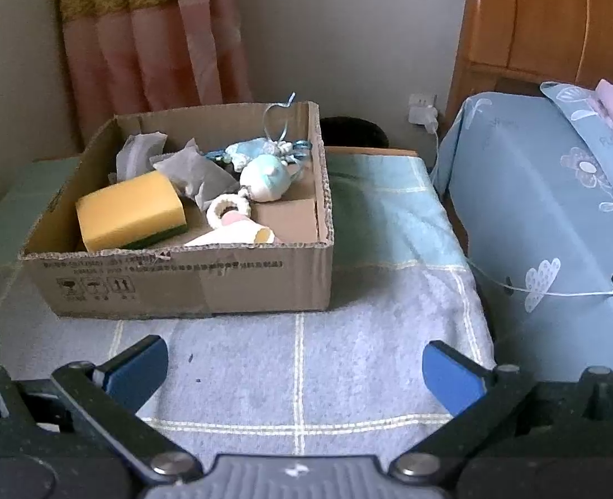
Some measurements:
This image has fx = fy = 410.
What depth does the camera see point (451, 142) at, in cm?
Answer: 107.4 centimetres
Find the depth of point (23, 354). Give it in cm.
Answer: 29.7 centimetres
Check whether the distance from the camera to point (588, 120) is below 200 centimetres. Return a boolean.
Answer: True
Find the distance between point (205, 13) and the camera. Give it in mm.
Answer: 690 millimetres
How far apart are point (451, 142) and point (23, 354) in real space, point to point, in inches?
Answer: 42.7 inches
